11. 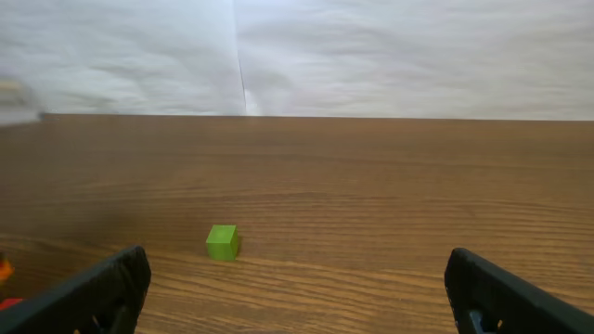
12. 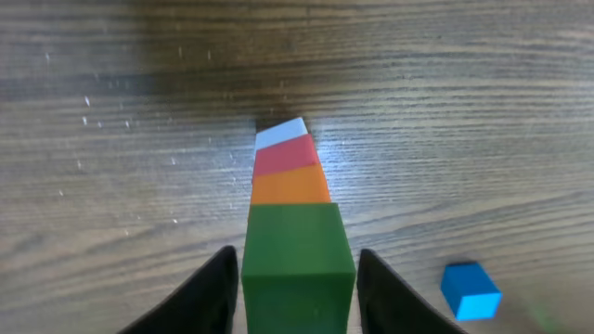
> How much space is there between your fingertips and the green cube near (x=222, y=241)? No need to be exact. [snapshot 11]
About 9 inches straight-line.
